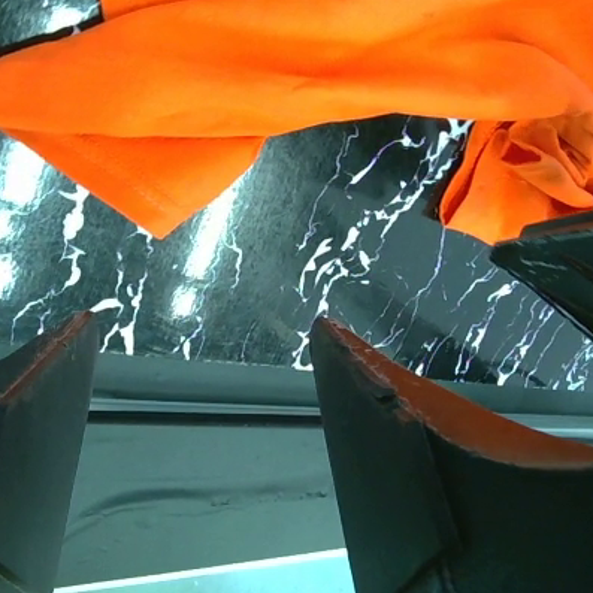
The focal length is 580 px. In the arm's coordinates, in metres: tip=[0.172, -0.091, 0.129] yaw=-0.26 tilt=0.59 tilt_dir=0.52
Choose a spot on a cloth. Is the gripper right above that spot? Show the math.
Cloth: at (271, 11)
Spot straight below the gripper: (93, 191)
Gap right in the image: about 0.078 m
Gap up in the image: about 0.066 m
Image right, in the arm's axes = (cos(yaw), sin(yaw)) = (cos(-0.26), sin(-0.26)) = (0.966, -0.257)
Image up, in the arm's axes = (-sin(yaw), cos(yaw)) = (0.257, 0.966)
Move = gap right * image right + gap up * image up = 0.078 * (0.966, -0.257) + 0.066 * (0.257, 0.966) = (0.092, 0.044) m
Goal = tip + move = (0.172, -0.091) + (0.092, 0.044) = (0.264, -0.047) m
Distance to move = sqrt(0.092^2 + 0.044^2) = 0.102 m
Lined up (within 0.02 m)? 0.102 >= 0.02, so no
